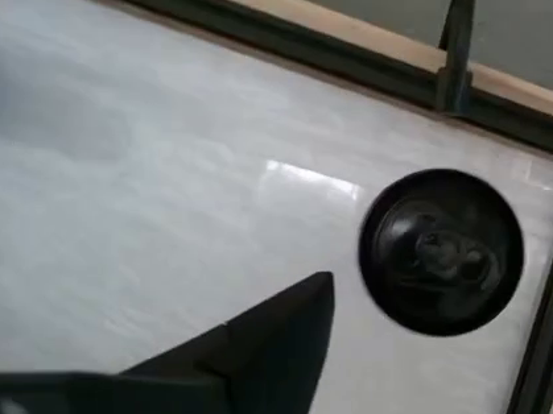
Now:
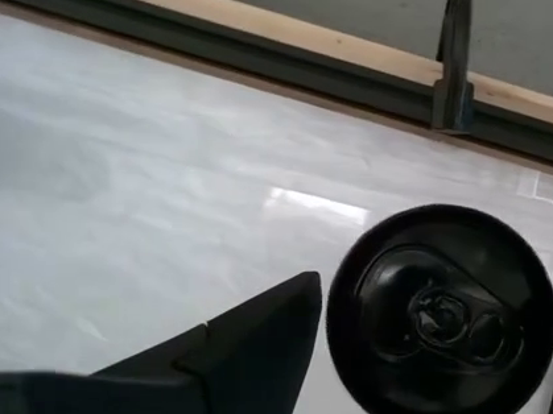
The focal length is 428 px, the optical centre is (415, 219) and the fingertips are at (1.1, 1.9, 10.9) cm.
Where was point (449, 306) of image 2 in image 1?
[446, 242]
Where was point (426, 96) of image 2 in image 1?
[431, 82]
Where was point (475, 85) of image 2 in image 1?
[474, 73]
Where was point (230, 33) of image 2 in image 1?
[258, 16]
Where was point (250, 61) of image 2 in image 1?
[274, 41]
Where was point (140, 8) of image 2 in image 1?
out of view
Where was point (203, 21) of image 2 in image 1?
[236, 4]
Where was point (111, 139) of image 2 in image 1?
[141, 106]
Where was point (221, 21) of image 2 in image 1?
[252, 5]
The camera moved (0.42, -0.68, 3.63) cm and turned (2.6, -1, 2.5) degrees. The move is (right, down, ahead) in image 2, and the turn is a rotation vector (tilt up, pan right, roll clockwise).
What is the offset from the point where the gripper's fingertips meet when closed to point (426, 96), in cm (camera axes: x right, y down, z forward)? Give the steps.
Same point in image 1: (431, 82)
Lens distortion: small
Without the rotation = (431, 82) rotated by (-2.6, 1, -2.5) degrees = (433, 102)
Shift in x = 433 - 426 = 7 px, too small to triangulate
Estimated depth ~ 25.4 cm
Right of the camera = (x - centre x) * depth / focal length = (426 - 415) * 25.4 / 428 = 0.7 cm
Down from the camera = (y - centre y) * depth / focal length = (96 - 219) * 25.4 / 428 = -7.3 cm
From the fingertips = (right, down, depth) - fingertips = (0.7, -7.3, 25.4) - (1.1, 1.9, 10.9) = (-0.4, -9.2, 14.5) cm
Between the fingers? no
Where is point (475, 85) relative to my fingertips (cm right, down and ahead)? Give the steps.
Same point in image 1: (474, 73)
Lens distortion: small
Without the rotation = (474, 73) rotated by (-2.6, 1, -2.5) degrees = (475, 91)
Shift in y = 91 - 85 = 6 px, too small to triangulate
Estimated depth ~ 26.3 cm
Right of the camera = (x - centre x) * depth / focal length = (475 - 415) * 26.3 / 428 = 3.7 cm
Down from the camera = (y - centre y) * depth / focal length = (85 - 219) * 26.3 / 428 = -8.2 cm
From the fingertips = (right, down, depth) - fingertips = (3.7, -8.2, 26.3) - (1.1, 1.9, 10.9) = (2.6, -10.1, 15.4) cm
Between the fingers? no
